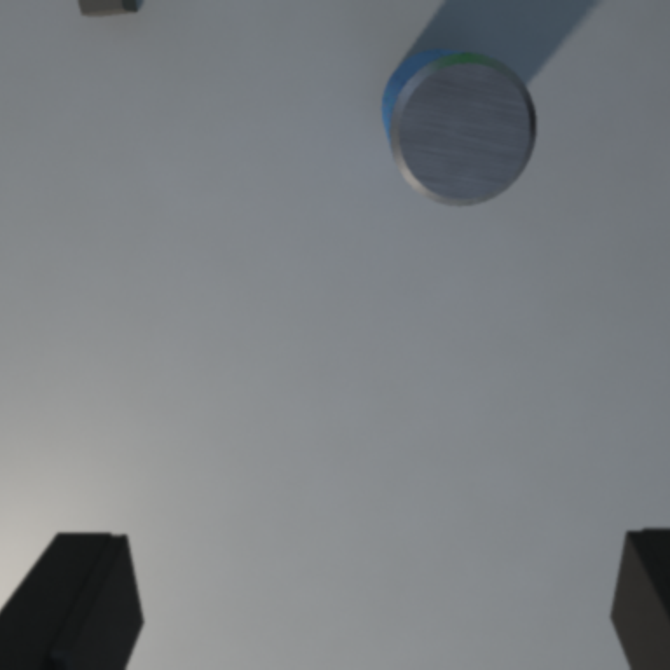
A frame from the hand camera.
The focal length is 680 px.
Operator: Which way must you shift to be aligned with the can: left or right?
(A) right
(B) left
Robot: A
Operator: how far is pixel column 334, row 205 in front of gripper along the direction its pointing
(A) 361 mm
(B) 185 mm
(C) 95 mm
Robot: A
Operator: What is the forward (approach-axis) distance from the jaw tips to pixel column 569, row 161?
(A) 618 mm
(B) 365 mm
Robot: B
